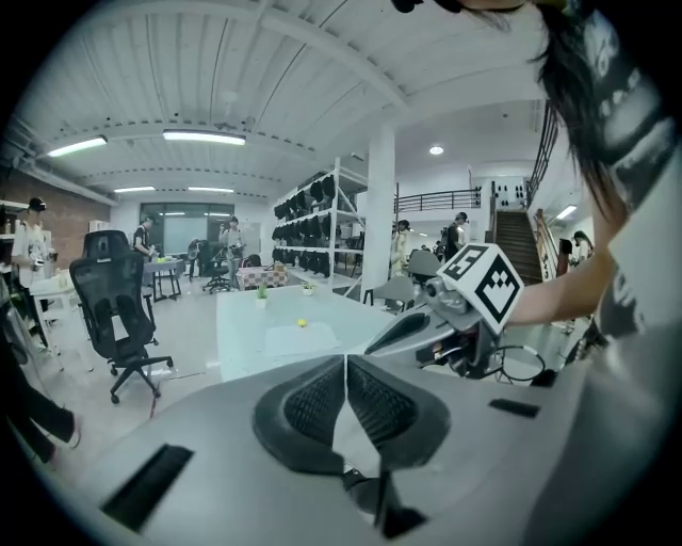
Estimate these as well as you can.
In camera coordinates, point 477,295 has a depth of 0.123 metres.
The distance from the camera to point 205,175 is 3.081 metres.
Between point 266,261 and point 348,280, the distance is 4.690 metres.
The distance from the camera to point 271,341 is 0.436 metres.
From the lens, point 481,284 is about 0.124 metres away.
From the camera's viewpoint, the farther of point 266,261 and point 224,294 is point 266,261.
